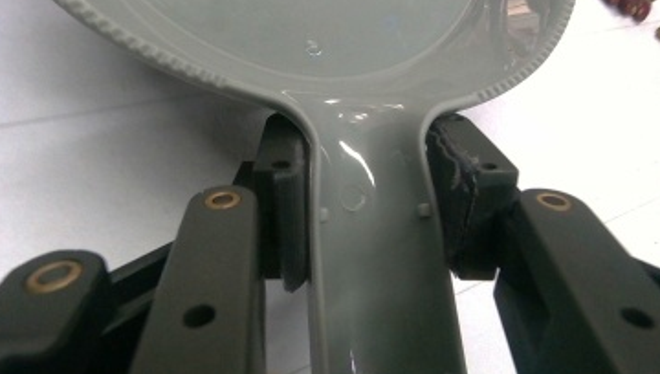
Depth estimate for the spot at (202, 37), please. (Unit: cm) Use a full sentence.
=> The depth of the spot at (202, 37) is 11.0 cm.
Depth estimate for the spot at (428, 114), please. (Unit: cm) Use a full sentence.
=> The depth of the spot at (428, 114) is 9.8 cm.
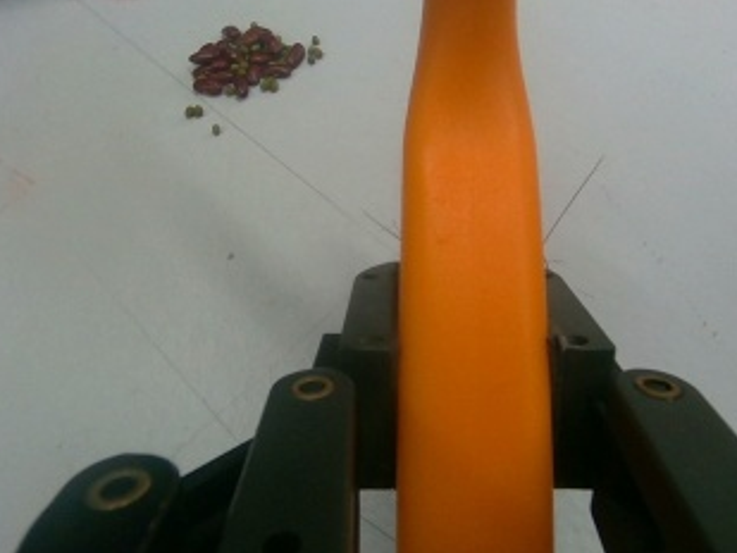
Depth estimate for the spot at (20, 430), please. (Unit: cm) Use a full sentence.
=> The depth of the spot at (20, 430) is 19.6 cm.
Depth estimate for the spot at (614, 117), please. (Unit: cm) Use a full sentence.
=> The depth of the spot at (614, 117) is 24.3 cm.
